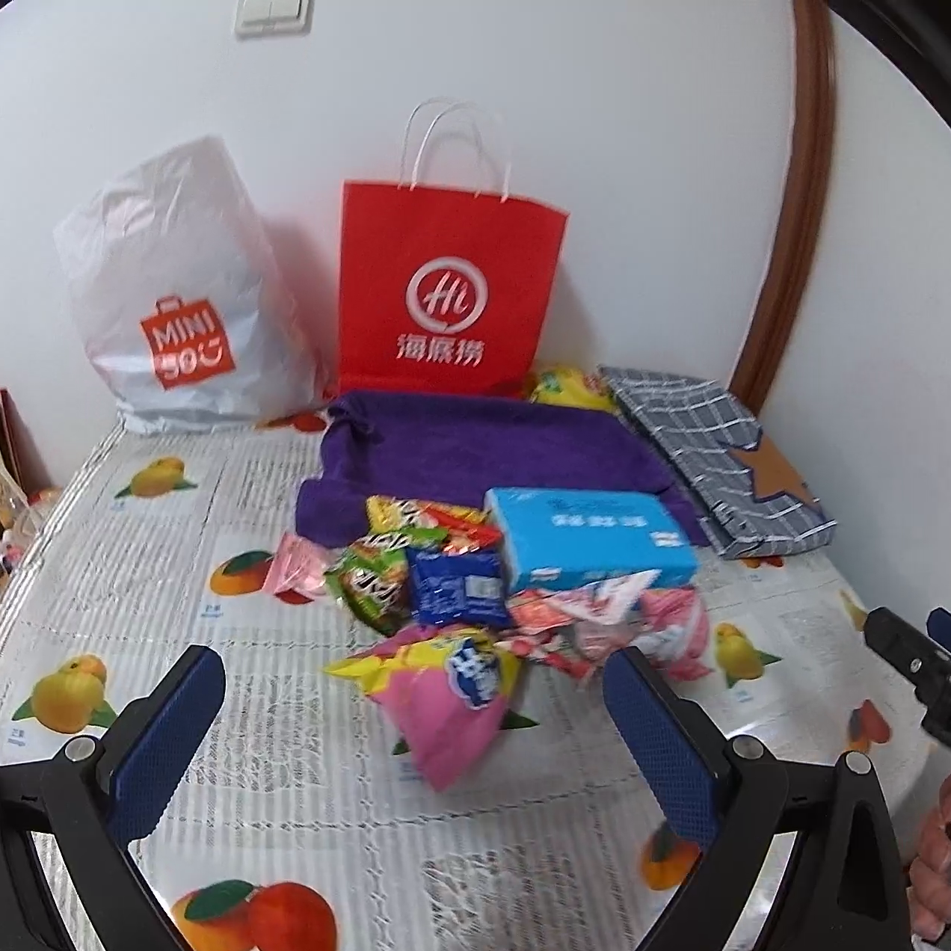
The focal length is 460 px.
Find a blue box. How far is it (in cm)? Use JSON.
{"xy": [588, 535], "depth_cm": 30.4}
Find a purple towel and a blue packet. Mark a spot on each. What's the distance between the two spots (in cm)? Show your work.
Purple towel: at (484, 449), depth ≈ 48.9 cm
Blue packet: at (457, 588), depth ≈ 25.9 cm
Offset across the image ≈ 12.5 cm
Depth offset = 48.9 - 25.9 = 23.0 cm
Distance = √(offset across the image² + depth offset²) = √(12.5² + 23.0²) = 26.2 cm
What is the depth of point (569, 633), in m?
0.27
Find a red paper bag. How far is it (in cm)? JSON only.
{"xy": [450, 292], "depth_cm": 44.5}
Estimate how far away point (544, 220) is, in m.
0.39
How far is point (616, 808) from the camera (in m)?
0.20
